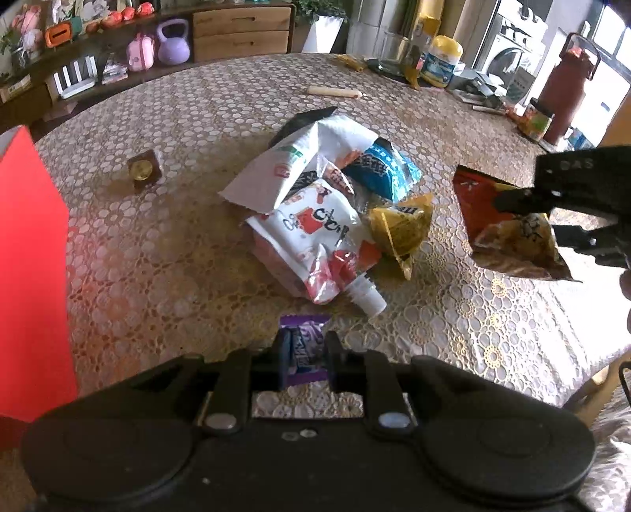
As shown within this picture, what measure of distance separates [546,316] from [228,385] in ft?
0.95

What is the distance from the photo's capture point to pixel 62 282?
6.83 inches

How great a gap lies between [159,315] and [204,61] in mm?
1569

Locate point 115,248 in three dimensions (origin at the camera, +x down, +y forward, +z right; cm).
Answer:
(-1.7, 20.2, -15.8)

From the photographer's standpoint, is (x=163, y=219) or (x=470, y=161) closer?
(x=163, y=219)

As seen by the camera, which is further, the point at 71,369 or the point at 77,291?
the point at 77,291

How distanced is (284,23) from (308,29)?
136 millimetres

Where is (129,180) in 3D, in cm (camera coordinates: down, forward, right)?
(-8.7, 24.3, -17.9)

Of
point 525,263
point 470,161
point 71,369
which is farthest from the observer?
point 470,161

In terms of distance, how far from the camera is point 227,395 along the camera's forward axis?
0.233 ft

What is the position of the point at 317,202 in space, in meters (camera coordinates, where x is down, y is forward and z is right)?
(-0.047, 0.202, 0.005)

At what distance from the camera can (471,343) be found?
19.5 centimetres

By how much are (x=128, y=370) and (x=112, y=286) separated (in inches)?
2.64

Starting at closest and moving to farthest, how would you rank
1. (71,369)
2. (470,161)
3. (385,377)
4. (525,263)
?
(385,377) < (71,369) < (525,263) < (470,161)

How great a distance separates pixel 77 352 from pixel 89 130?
31.6 cm

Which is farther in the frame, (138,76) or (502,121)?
(138,76)

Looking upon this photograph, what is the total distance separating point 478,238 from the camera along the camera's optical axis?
193mm

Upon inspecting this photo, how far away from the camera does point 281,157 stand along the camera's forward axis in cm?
19.9

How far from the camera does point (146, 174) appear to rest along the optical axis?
22.2cm

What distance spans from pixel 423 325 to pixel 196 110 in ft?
1.16

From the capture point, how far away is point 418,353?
187mm

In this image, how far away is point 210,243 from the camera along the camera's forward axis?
0.21 metres

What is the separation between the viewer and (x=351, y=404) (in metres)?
0.17
